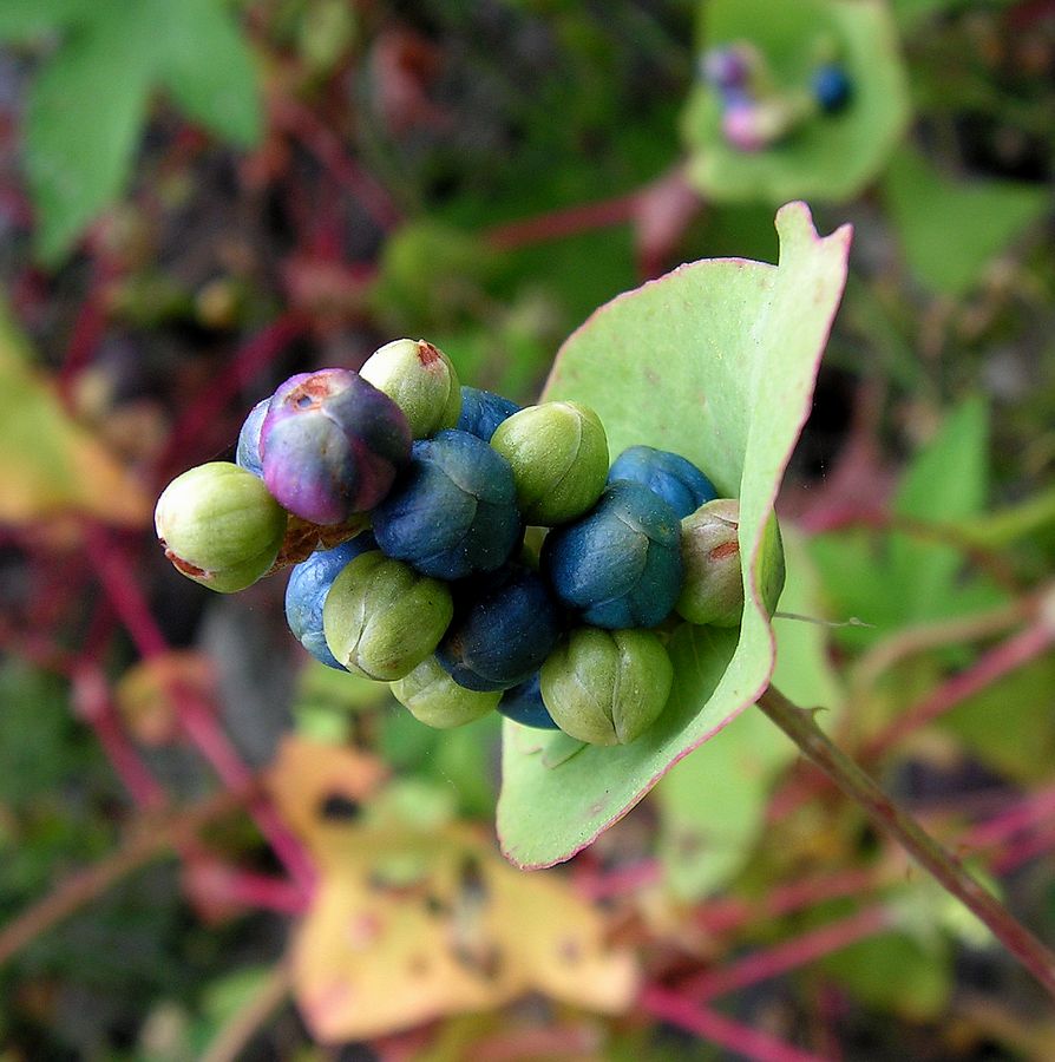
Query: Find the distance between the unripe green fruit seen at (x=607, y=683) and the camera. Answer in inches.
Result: The unripe green fruit seen at (x=607, y=683) sits about 2.3 inches away.
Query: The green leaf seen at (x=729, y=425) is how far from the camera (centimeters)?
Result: Close to 6.2 centimeters.
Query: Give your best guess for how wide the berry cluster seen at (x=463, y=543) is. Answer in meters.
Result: I'd put it at 0.011 meters.
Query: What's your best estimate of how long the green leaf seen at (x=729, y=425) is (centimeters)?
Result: Around 2.4 centimeters, longest side.
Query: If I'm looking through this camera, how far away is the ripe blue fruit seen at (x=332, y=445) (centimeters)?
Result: It's about 5.2 centimeters away.
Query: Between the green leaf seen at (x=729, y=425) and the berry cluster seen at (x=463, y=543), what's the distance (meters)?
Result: The distance is about 0.013 meters.
